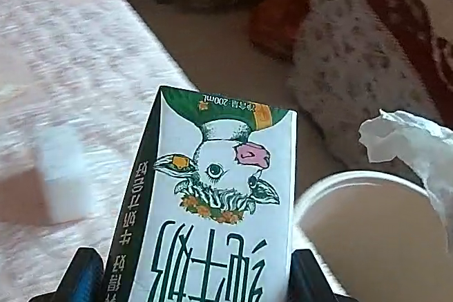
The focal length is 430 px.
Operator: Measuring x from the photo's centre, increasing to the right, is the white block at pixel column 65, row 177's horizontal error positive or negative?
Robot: negative
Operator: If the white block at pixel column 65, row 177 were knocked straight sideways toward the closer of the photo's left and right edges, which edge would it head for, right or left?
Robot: left
